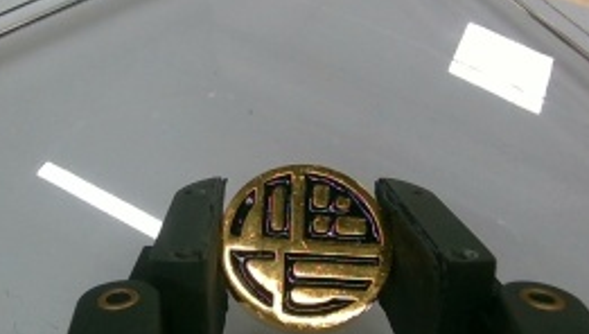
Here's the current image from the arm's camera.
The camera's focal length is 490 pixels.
Please tell me the depth of the surface at 251,21 as seen from the camera. Use millimetres.

176

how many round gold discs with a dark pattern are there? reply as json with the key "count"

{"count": 1}

The gold knob located at 303,249 vs the surface at 382,30, which is nearer the lens?

gold knob located at 303,249

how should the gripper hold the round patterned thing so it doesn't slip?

squeeze it gently from both sides

What is the depth value of the surface at 181,25? Use millimetres.

174

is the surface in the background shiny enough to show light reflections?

yes, there are bright white reflections on it.

